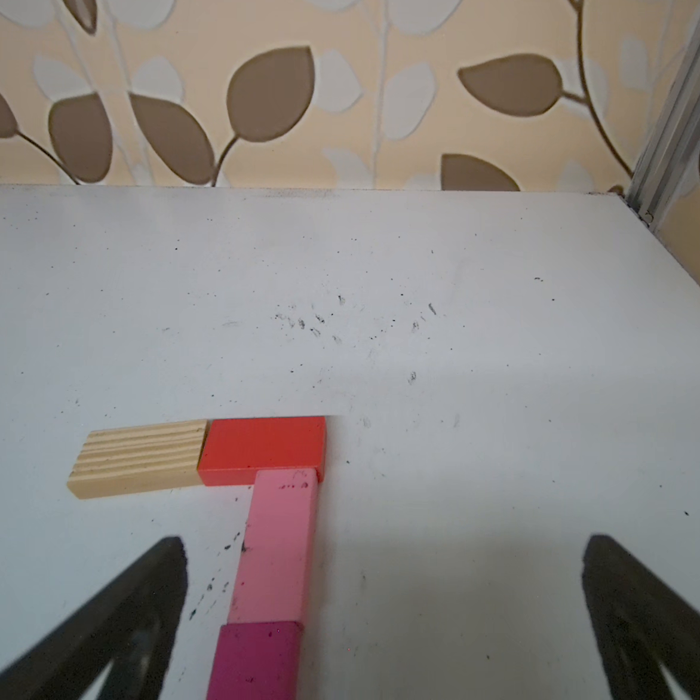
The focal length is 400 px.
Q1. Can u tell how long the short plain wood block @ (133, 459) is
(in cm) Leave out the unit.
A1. 6.3

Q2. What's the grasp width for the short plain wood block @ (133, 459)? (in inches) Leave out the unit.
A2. 1.3

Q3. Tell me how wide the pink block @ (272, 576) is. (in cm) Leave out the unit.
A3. 3.1

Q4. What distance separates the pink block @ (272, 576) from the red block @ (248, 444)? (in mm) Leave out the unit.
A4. 66

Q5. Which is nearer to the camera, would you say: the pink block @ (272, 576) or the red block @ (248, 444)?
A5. pink block

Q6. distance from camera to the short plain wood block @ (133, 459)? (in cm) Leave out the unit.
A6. 20.9

